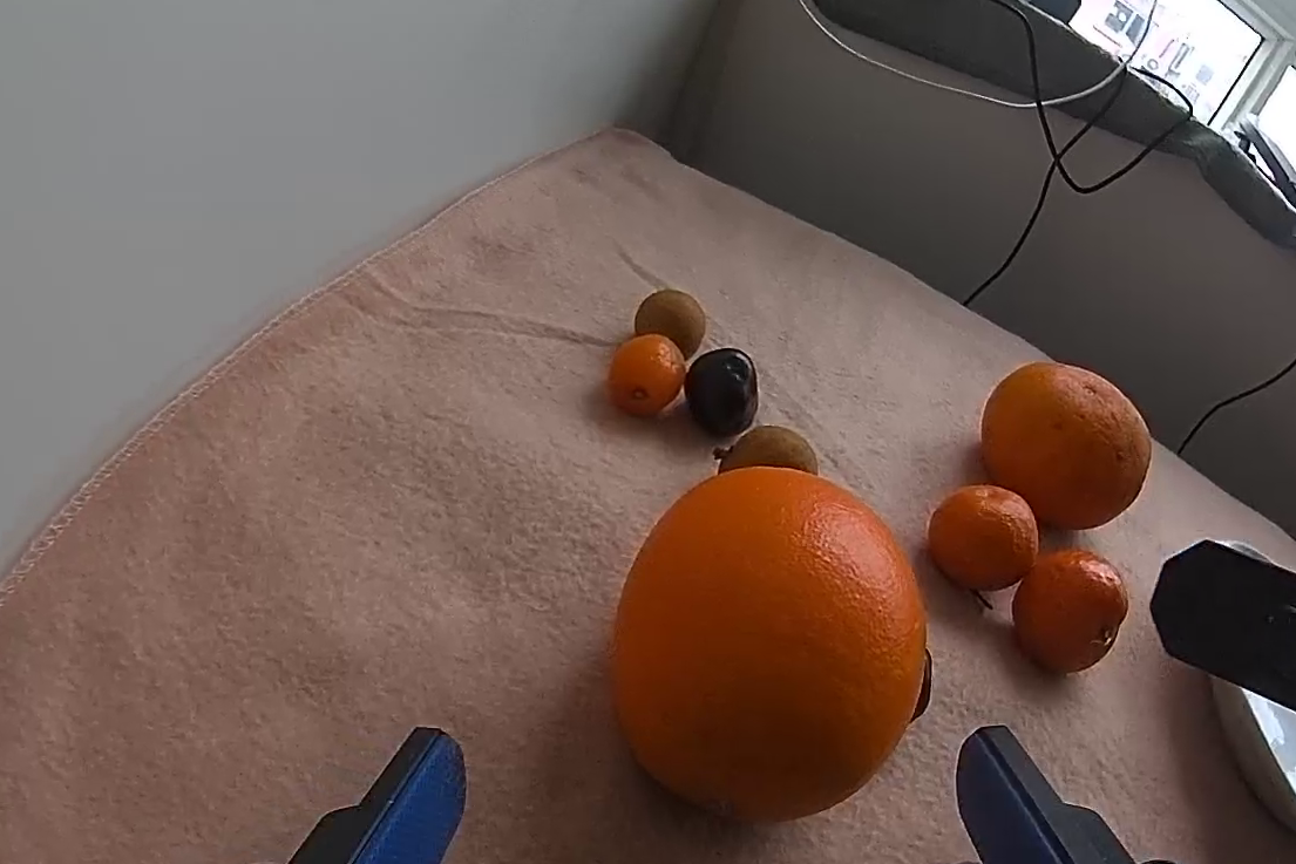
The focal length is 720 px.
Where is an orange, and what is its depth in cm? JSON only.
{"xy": [769, 637], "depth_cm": 12.0}
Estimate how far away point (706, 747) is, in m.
0.123
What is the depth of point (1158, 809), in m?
0.195
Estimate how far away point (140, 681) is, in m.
0.111
